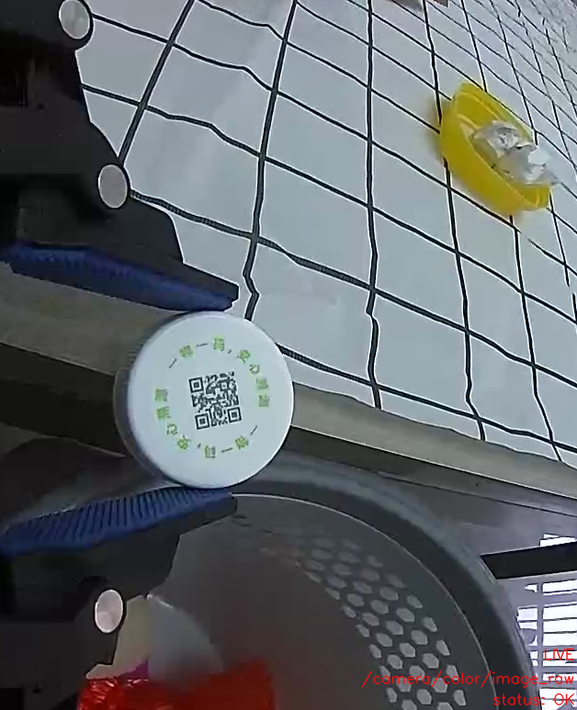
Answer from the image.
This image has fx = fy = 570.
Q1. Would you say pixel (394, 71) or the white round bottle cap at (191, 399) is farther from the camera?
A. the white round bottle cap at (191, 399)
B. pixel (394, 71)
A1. B.

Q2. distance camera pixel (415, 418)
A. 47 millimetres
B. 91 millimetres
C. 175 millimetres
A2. C.

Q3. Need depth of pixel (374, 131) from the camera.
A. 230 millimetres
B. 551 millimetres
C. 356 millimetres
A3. A.

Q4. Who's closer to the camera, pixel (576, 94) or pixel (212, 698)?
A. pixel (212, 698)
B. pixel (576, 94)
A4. A.

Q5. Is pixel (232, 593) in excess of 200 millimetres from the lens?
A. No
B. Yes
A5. B.

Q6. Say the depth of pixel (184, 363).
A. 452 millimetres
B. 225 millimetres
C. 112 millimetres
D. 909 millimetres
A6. C.

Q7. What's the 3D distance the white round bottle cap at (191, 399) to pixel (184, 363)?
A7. 7 millimetres

